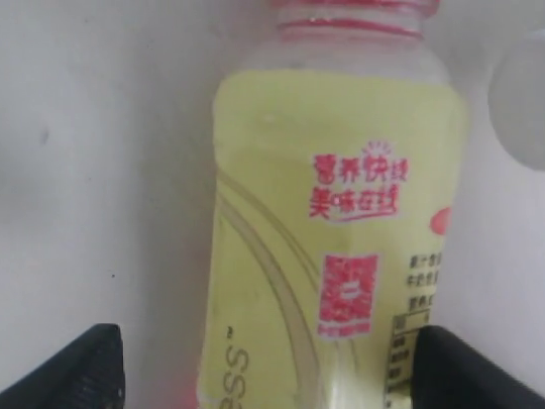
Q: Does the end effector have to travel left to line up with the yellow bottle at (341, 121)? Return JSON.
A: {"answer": false}
